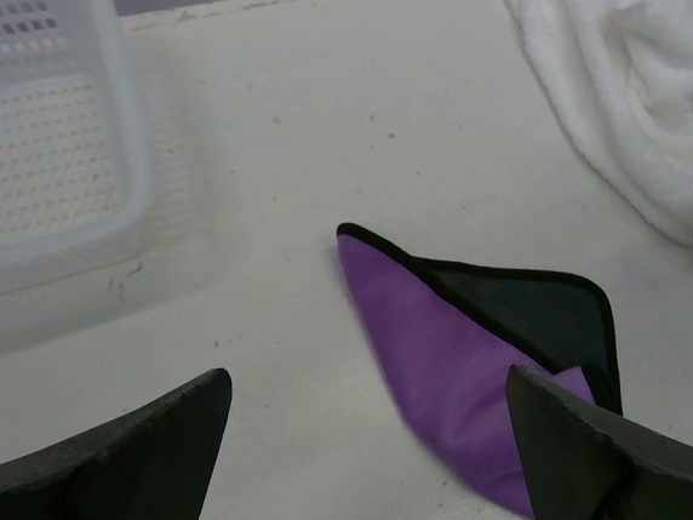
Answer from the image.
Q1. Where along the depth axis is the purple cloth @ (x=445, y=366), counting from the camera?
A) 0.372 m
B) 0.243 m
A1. A) 0.372 m

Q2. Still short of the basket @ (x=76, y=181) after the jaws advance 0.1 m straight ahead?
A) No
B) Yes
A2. B) Yes

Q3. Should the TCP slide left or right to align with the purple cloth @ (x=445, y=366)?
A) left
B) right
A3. B) right

